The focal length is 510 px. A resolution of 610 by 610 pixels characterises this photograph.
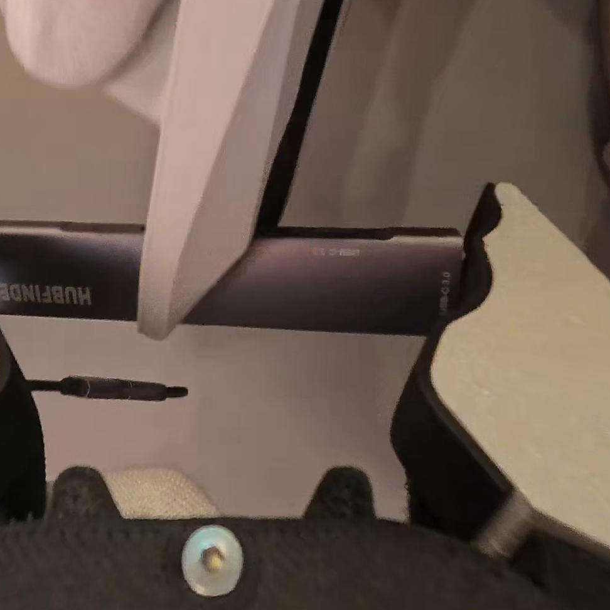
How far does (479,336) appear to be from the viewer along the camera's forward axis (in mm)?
85

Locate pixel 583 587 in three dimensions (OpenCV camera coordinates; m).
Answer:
(0.026, 0.026, 0.062)

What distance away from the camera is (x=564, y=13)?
28.2 cm

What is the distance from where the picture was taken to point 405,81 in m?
0.283

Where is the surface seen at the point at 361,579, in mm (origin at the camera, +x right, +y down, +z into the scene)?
(4, 25, 55)

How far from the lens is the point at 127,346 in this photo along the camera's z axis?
291 millimetres

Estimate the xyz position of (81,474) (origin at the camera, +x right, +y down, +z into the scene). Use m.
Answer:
(-0.027, 0.019, 0.060)

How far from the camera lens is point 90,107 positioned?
0.279 metres

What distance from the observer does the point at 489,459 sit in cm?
7.1

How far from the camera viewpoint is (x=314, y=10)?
7.2 centimetres

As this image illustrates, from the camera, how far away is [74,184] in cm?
28.3

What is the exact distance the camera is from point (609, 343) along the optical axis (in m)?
0.088
